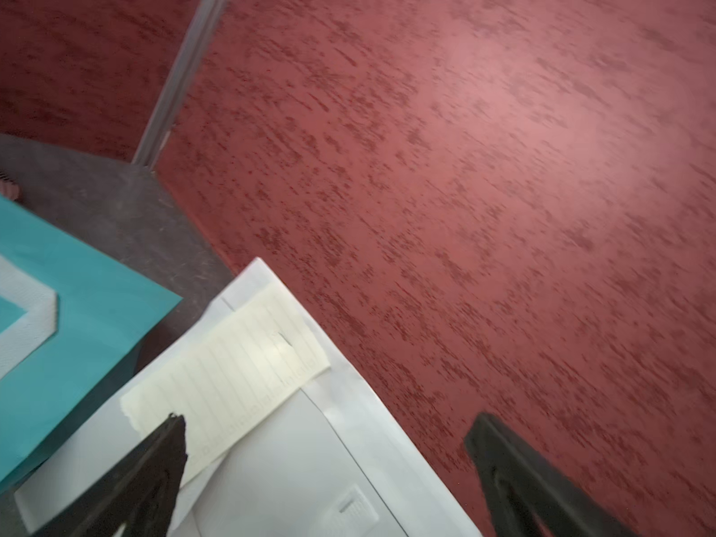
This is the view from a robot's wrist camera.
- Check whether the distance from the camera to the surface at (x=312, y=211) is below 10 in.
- No
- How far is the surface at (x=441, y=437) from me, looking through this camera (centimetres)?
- 54.7 cm
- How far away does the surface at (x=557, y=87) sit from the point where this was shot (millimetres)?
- 454 mm
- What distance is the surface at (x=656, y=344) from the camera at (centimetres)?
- 44.8 cm
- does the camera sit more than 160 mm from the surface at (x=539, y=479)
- No
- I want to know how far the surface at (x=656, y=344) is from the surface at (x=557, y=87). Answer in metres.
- 0.351 m
